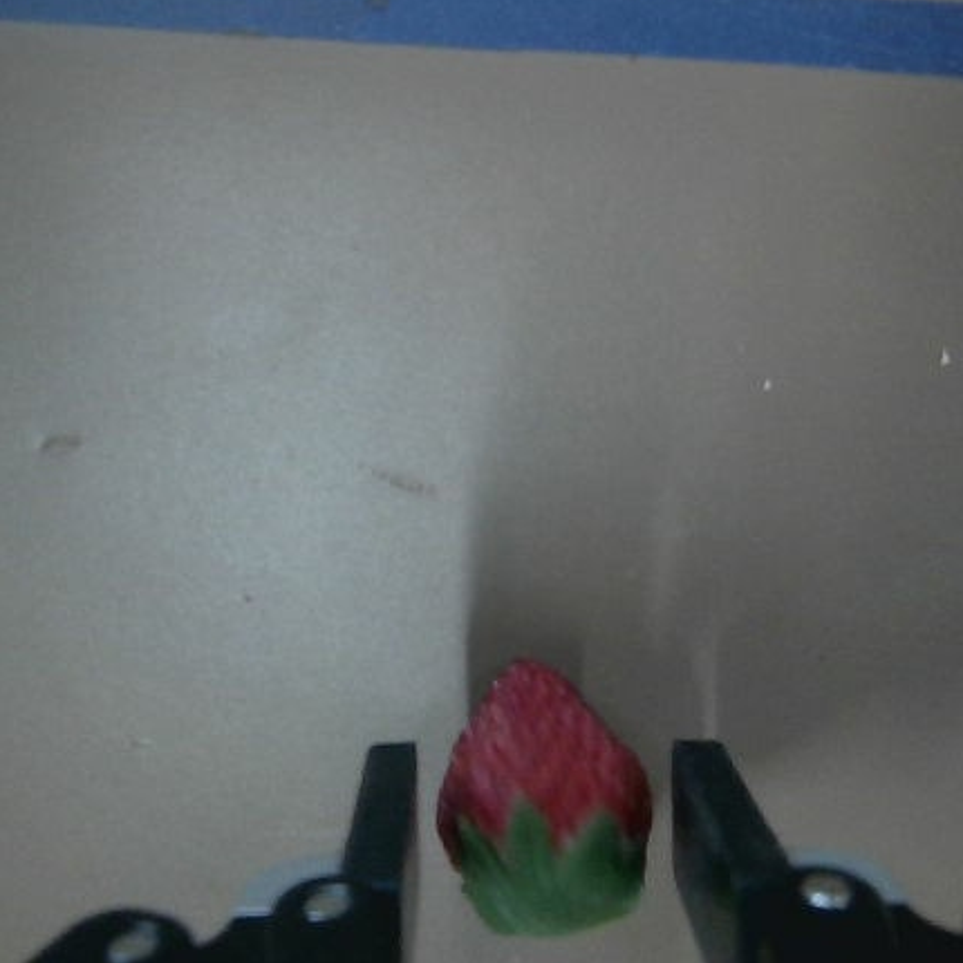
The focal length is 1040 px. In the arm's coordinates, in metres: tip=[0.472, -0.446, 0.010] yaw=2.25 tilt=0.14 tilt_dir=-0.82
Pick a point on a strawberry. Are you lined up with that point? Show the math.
Strawberry: pixel (543, 805)
Spot straight below the gripper: (543, 807)
Gap right in the image ≈ 0.002 m
Gap up in the image ≈ 0.010 m
Image right, in the arm's axes = (cos(yaw), sin(yaw)) = (cos(2.25), sin(2.25)) = (-0.628, 0.778)
Image up, in the arm's axes = (-sin(yaw), cos(yaw)) = (-0.778, -0.628)
Move = gap right × image right + gap up × image up = 0.002 × (-0.628, 0.778) + 0.010 × (-0.778, -0.628) = (-0.009, -0.005) m
New position = tip + move = (0.472, -0.446) + (-0.009, -0.005) = (0.463, -0.451) m
Length of the move = √((-0.009)² + (-0.005)²) = 0.010 m
Lined up (within 0.02 m)? 0.010 < 0.02, so yes
